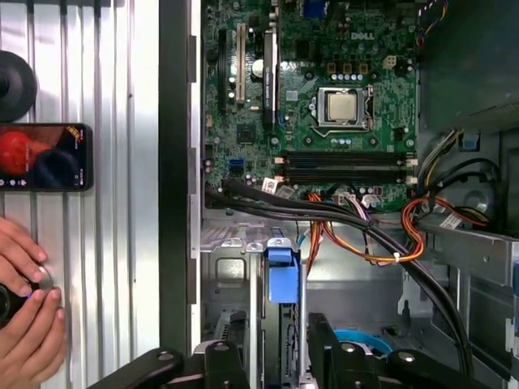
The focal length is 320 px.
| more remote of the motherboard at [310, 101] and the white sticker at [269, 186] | The motherboard. |
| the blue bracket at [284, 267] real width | 0.8in. |
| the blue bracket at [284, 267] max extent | 1.6in. |
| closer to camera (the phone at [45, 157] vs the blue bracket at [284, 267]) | The blue bracket. |
